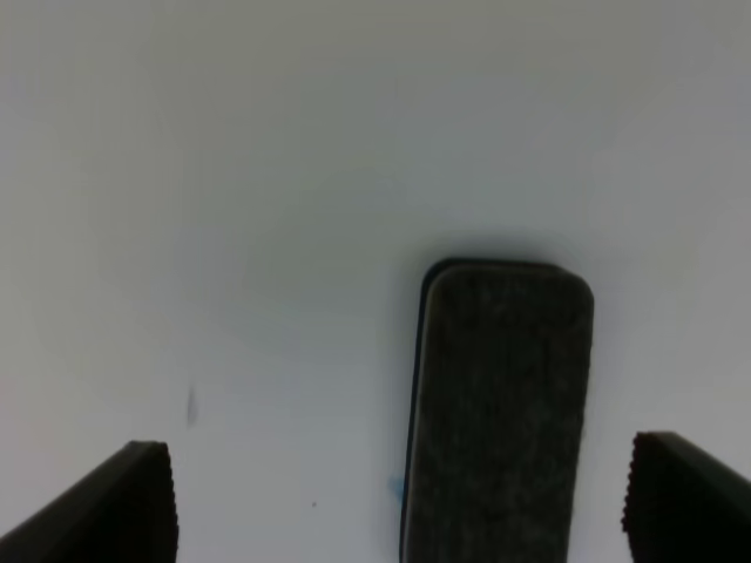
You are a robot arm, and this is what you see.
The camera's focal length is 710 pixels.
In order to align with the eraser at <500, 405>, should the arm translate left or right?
right

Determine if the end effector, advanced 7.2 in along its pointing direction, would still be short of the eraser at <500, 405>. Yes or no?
No.

